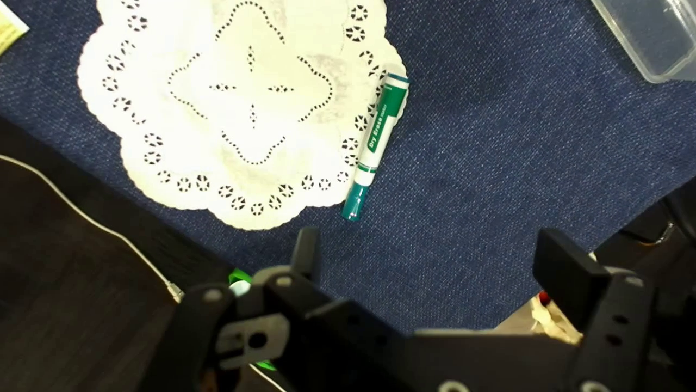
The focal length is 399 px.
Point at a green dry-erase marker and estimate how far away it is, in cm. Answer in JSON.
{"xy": [377, 147], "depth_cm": 33.5}
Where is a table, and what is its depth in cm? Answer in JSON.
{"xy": [488, 142], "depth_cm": 36.3}
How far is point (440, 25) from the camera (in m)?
0.323
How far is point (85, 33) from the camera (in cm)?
29.5
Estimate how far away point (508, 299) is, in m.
0.430
